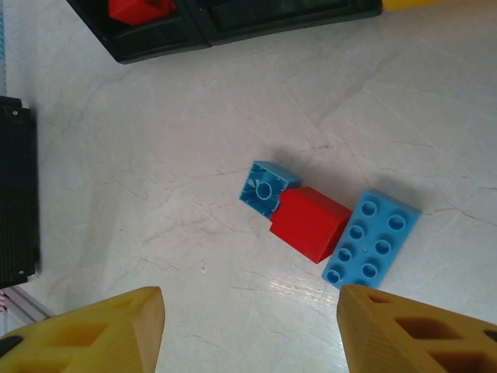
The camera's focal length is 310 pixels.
The gripper lines up with the red brick at <310, 224> by moving to the right.
The side of the image the oblong blue brick at <372, 238> must move toward to reach the small blue brick at <264, 189> is the left.
